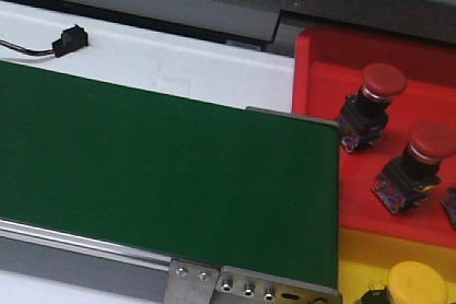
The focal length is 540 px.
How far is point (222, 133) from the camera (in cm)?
41.6
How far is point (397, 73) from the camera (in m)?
0.455
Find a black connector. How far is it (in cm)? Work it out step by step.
Position in the image: (74, 38)
Edge pixels: (53, 48), (87, 33)
Span in pixels = sqrt((87 - 53)^2 + (48 - 33)^2) = 37 px
Real span ≈ 4.0 cm
Depth = focal length * real span / span in pixels = 540 * 4.0 / 37 = 58.4 cm
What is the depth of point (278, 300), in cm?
36.2
